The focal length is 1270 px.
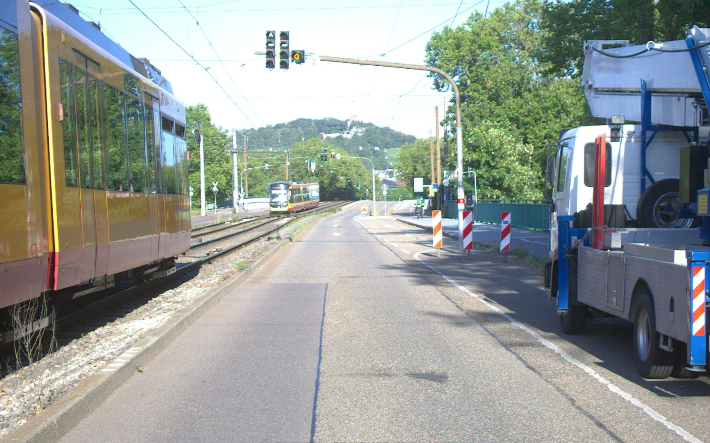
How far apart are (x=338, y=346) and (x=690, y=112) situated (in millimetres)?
4405

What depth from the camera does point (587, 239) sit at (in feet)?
45.9

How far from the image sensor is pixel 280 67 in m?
36.2

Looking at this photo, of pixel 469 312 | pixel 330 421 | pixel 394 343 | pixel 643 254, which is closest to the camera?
pixel 330 421

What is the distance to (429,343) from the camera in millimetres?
13590

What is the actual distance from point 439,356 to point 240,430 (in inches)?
170

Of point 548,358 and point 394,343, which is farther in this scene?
point 394,343

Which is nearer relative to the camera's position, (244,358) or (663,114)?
(244,358)

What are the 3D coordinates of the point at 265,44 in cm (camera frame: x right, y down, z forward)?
(-249, -488, 3612)

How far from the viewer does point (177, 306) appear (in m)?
17.5

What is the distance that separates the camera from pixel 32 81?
11.5m

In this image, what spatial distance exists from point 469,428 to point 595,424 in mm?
881

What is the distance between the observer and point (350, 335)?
1438cm

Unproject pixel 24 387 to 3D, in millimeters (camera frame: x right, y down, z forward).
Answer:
(-2602, 1344, 10034)

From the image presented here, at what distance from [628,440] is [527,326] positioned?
7164 millimetres

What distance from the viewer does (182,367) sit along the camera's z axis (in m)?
11.5

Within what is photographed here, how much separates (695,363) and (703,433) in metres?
2.30

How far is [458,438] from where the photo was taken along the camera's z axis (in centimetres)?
828

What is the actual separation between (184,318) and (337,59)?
2257cm

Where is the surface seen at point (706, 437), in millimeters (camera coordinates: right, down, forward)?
(2311, 1435, 8279)

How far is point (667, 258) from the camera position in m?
10.6

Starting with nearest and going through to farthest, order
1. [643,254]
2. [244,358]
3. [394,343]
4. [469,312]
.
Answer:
[643,254], [244,358], [394,343], [469,312]
